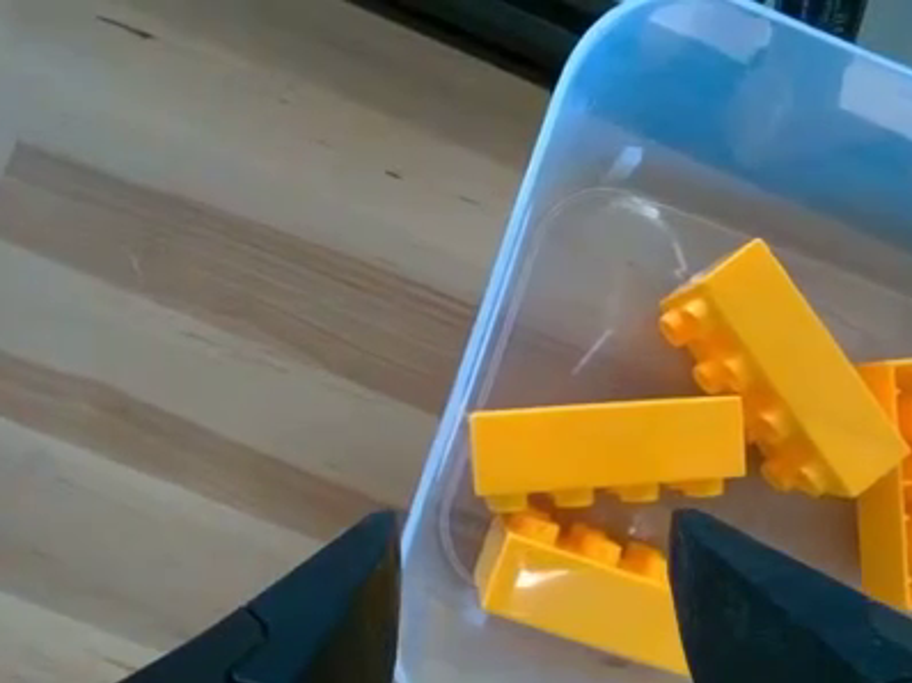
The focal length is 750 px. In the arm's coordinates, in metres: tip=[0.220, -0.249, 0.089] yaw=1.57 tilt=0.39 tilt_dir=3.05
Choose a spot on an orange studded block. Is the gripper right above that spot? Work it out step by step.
Orange studded block: pixel (578, 585)
Where the gripper would land: (506, 504)
Error right in the picture ≈ 0.018 m
Error up in the picture ≈ -0.019 m
Picture right, in the arm's axes = (cos(yaw), sin(yaw)) = (cos(1.57), sin(1.57)) = (0.001, 1.000)
Picture up, in the arm's axes = (-sin(yaw), cos(yaw)) = (-1.000, 0.001)
Move = error right × picture right + error up × picture up = 0.018 × (0.001, 1.000) + (-0.019) × (-1.000, 0.001) = (0.019, 0.018) m
Goal = tip + move = (0.220, -0.249) + (0.019, 0.018) = (0.239, -0.231) m
Length of the move = √(0.019² + 0.018²) = 0.026 m
Lined up (within 0.02 m)? 0.026 ≥ 0.02, so no
